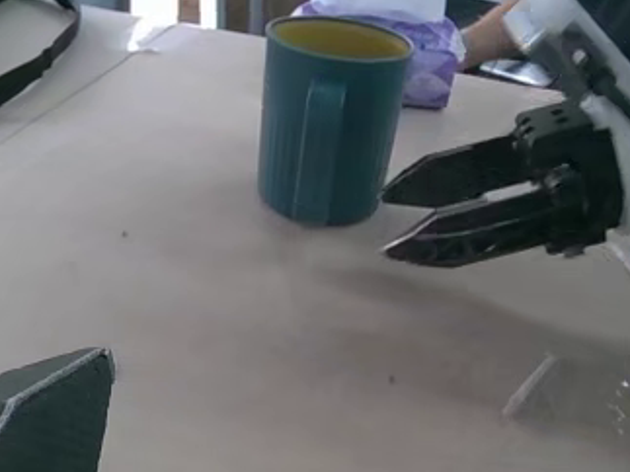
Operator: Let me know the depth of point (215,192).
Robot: ~464 millimeters
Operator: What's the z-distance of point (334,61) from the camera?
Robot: ~386 millimeters
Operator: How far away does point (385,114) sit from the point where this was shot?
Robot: ~412 millimeters
